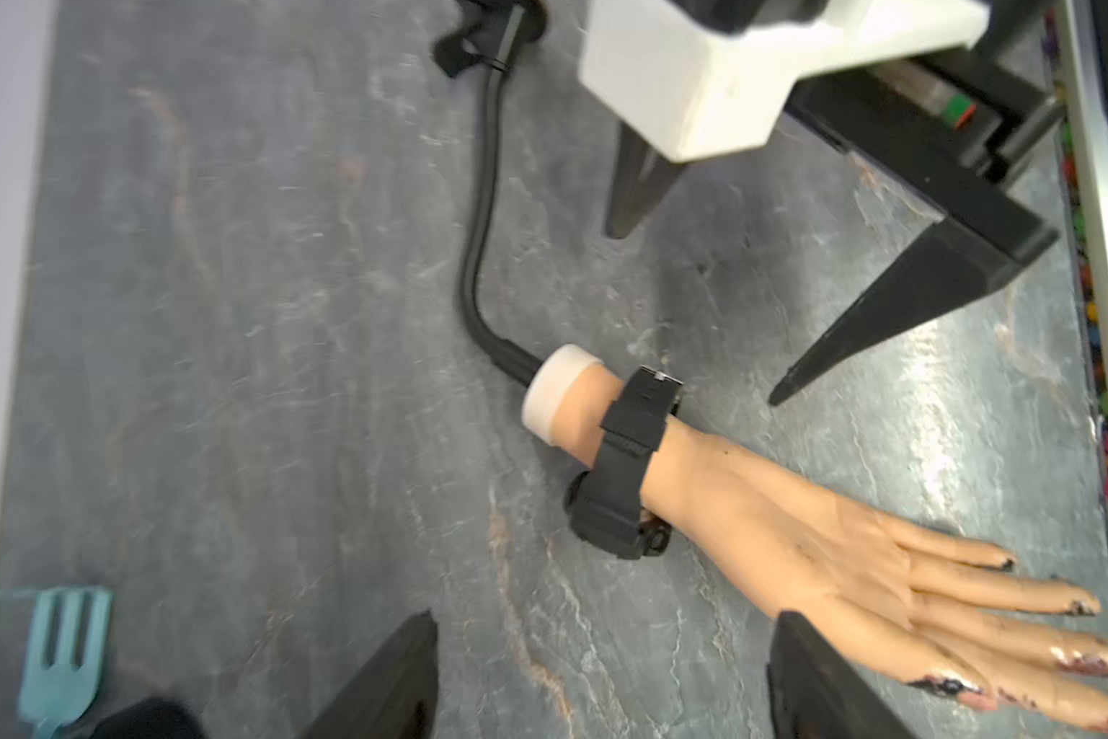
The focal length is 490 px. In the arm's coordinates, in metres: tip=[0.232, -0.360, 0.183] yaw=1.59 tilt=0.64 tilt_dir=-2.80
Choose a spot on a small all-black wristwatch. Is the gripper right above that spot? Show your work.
Small all-black wristwatch: pixel (611, 521)
Where the gripper would land: (662, 522)
Error right in the picture ≈ -0.020 m
Error up in the picture ≈ 0.002 m
Picture right, in the arm's axes = (cos(yaw), sin(yaw)) = (cos(1.59), sin(1.59)) = (-0.019, 1.000)
Picture up, in the arm's axes = (-sin(yaw), cos(yaw)) = (-1.000, -0.019)
Move = error right × picture right + error up × picture up = -0.020 × (-0.019, 1.000) + 0.002 × (-1.000, -0.019) = (-0.002, -0.020) m
Goal = tip + move = (0.232, -0.360) + (-0.002, -0.020) = (0.230, -0.380) m
Length of the move = √((-0.002)² + (-0.020)²) = 0.02010 m
Lined up (within 0.02 m)? 0.02010 ≥ 0.02, so no
